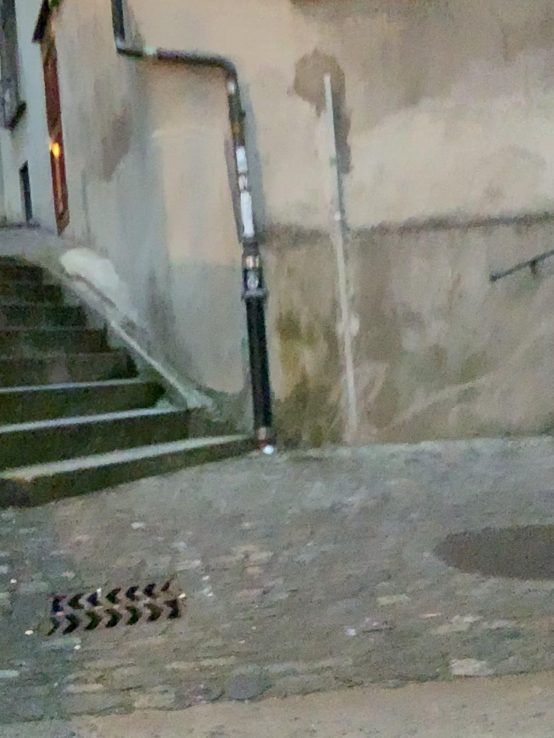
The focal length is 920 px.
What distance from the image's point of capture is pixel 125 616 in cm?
242

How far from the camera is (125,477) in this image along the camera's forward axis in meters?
4.40

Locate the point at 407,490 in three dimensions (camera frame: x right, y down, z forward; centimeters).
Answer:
(53, 49, 373)

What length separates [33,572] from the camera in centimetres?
296

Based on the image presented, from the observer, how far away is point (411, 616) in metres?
2.19

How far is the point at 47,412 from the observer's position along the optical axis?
4.75 m

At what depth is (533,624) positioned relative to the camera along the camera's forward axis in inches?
81.0

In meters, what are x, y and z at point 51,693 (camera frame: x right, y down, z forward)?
(-0.45, 0.66, 1.88)

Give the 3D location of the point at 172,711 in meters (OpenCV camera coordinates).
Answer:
(-0.19, 0.64, 1.73)

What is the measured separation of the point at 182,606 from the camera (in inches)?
96.6

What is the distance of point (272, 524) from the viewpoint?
3304mm

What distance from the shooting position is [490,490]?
11.8 ft
